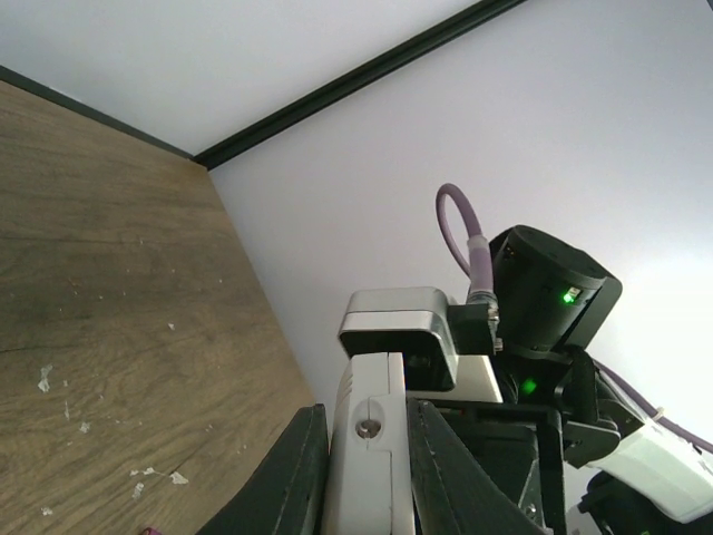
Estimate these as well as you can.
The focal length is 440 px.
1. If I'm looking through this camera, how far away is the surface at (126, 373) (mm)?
~390 millimetres.
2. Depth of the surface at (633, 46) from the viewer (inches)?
~30.2 inches.
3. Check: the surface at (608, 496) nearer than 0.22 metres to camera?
No.
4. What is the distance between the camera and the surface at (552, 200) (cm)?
~78.6 centimetres.
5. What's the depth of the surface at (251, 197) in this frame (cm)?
~85.4 centimetres.
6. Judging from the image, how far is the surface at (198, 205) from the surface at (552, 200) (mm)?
~615 millimetres.
